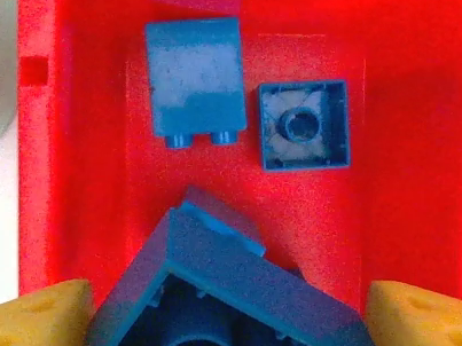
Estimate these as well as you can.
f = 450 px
1. 1 cm: is the blue lego seen at (195, 59) wider than that?
A) Yes
B) No
A
2. What's the depth of the blue lego seen at (195, 59) in this frame?
A) 28 cm
B) 15 cm
B
